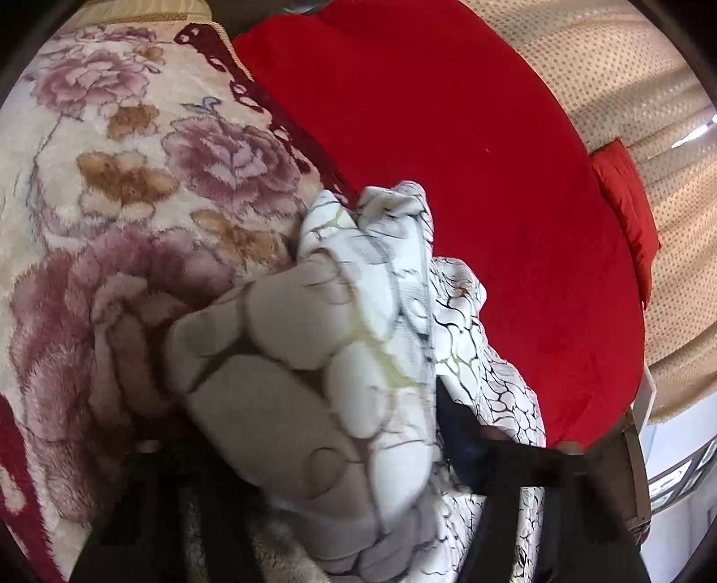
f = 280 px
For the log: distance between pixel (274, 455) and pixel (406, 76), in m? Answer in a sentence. The Euclidean distance from pixel (274, 455) to pixel (406, 76) measures 0.457 m.
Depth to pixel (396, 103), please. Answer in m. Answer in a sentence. In this image, the depth of pixel (396, 103) is roughly 0.294 m.
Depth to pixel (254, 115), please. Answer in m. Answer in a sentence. The estimated depth of pixel (254, 115) from the camera is 0.200 m.
